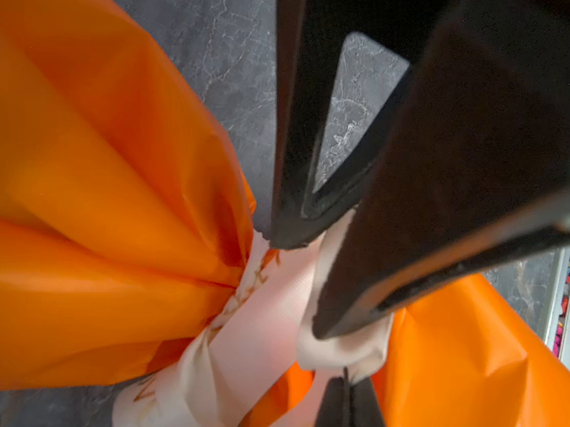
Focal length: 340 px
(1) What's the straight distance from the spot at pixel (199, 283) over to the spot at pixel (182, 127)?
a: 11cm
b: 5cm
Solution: b: 5cm
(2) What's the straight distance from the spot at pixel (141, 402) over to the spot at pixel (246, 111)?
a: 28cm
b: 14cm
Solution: b: 14cm
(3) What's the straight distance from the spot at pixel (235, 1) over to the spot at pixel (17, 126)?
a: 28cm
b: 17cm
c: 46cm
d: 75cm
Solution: b: 17cm
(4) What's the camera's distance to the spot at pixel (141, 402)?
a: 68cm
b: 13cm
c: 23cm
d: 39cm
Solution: b: 13cm
